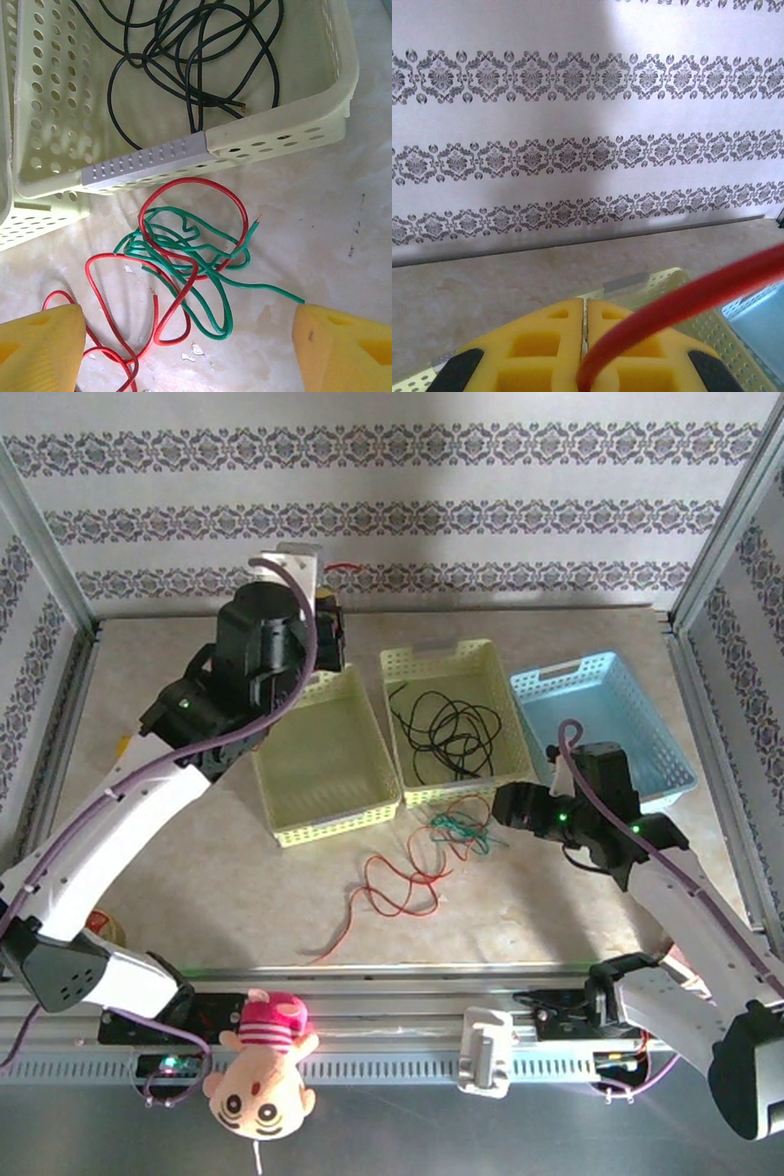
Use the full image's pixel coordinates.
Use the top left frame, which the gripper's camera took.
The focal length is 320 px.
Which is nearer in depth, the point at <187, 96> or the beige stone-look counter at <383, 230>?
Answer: beige stone-look counter at <383, 230>
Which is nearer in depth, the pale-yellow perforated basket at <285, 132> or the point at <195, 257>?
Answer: pale-yellow perforated basket at <285, 132>
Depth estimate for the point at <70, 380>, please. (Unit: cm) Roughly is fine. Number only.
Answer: 8
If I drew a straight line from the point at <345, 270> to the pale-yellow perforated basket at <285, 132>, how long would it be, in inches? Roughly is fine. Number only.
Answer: 4
